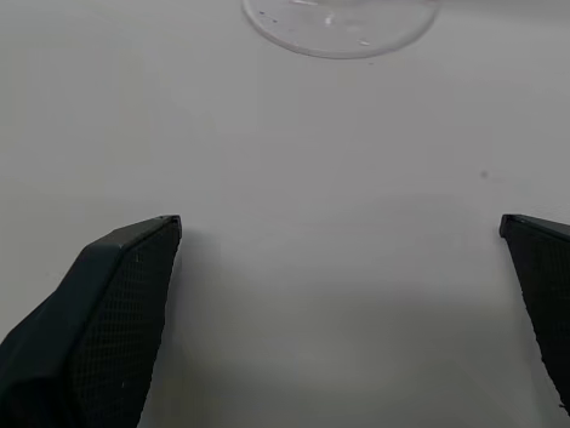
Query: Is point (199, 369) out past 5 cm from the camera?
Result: Yes
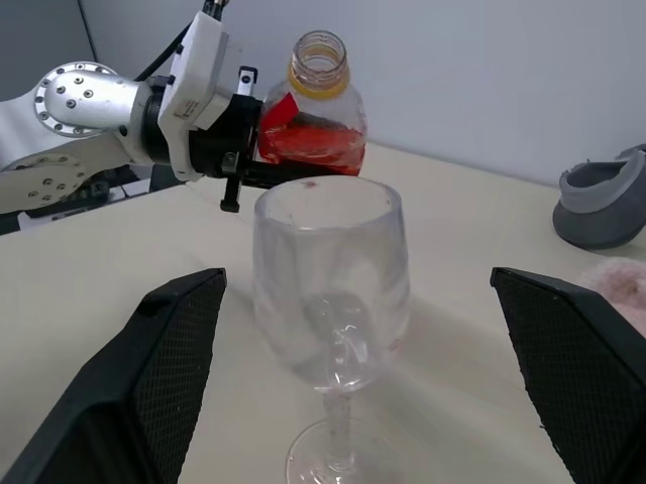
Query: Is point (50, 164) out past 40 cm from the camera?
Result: No
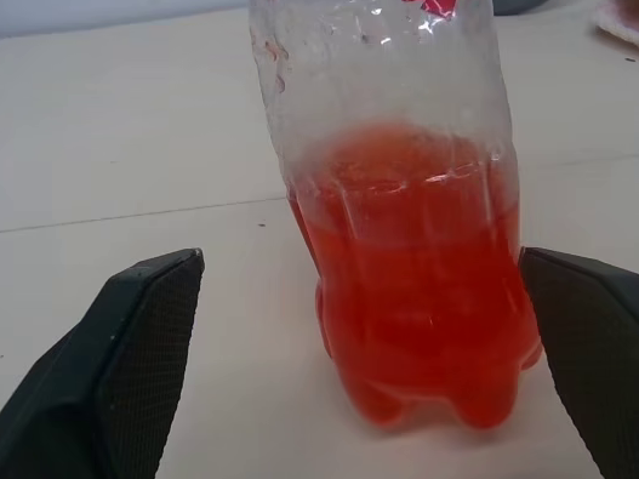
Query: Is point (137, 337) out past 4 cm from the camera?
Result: Yes
